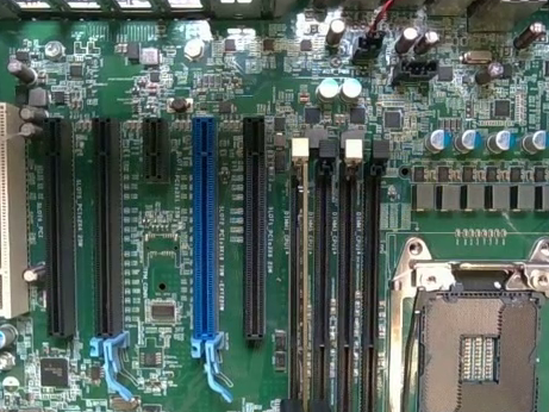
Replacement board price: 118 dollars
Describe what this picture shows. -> The picture shows a green computer circuit board from above, with long black, blue and cream slots, memory slots, many small components and a metal-framed processor socket at the lower right.
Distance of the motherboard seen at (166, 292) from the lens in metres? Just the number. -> 0.199
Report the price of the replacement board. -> The replacement board costs 118 dollars.
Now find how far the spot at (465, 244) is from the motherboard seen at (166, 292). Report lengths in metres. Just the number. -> 0.129
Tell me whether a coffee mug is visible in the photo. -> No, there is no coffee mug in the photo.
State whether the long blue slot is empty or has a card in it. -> The long blue slot is empty.
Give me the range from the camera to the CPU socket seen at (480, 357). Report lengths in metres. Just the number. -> 0.197
